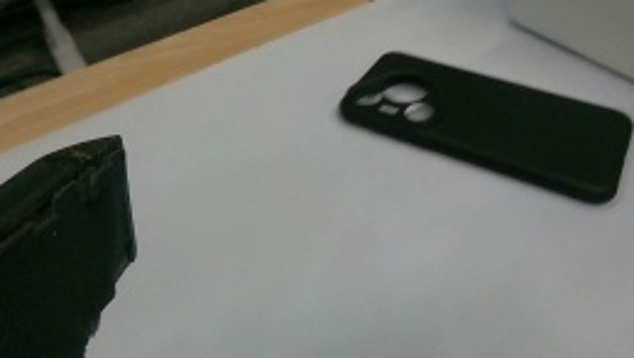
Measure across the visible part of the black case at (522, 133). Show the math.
Real span ≈ 16.0 cm
Edges: (352, 85), (623, 162)
Apparent span = √((623 - 352)² + (162 - 85)²) = 282 px
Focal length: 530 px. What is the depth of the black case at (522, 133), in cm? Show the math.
Distance from the camera = focal length × real span / apparent span = 530 × 16.0 / 282 = 30.1 cm
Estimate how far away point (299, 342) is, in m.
0.222
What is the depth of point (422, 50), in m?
0.387
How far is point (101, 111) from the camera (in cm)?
34.6
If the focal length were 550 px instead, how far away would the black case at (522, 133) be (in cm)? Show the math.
Distance from the camera = focal length × real span / apparent span = 550 × 16.0 / 282 = 31.2 cm
